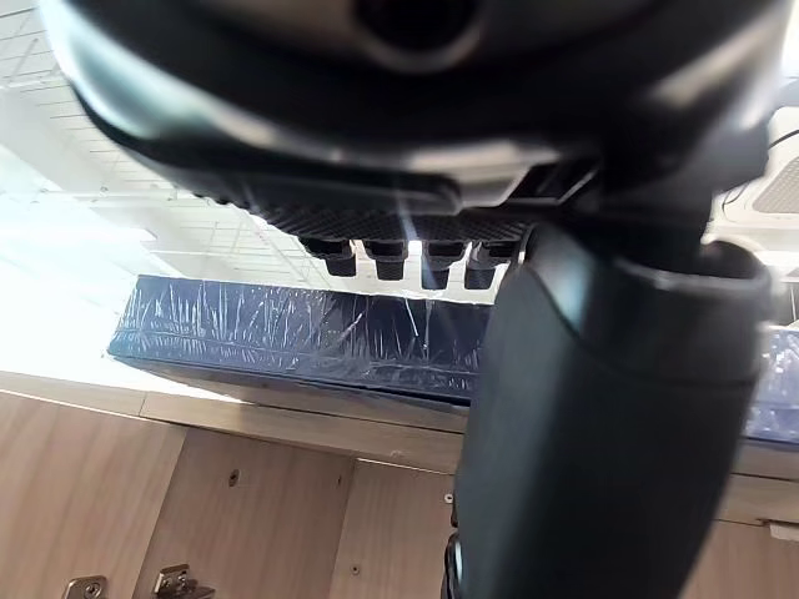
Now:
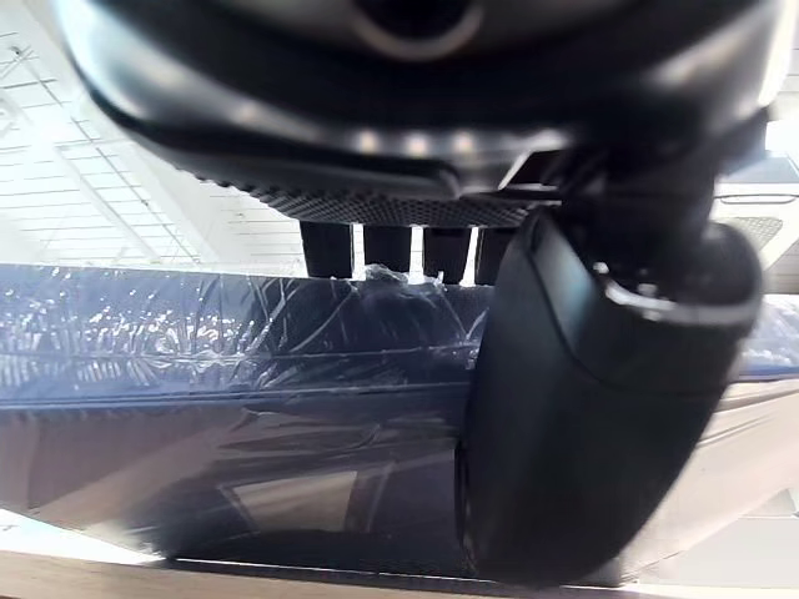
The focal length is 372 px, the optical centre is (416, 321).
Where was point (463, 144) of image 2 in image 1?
moved
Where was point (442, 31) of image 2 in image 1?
on the gripper
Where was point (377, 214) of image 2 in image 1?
on the gripper
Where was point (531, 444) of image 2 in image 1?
on the gripper
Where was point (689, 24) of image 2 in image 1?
on the gripper
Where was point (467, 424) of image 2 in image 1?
on the gripper
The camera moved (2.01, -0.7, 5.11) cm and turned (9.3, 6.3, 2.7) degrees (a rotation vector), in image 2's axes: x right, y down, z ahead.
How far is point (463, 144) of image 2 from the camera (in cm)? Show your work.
Match in image 1: it moved, so can't triangulate
Depth by eye ~ 4.6 cm
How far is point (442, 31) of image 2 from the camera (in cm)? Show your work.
Match in image 1: it moves with the camera, so can't triangulate
Depth by eye ~ 3.9 cm
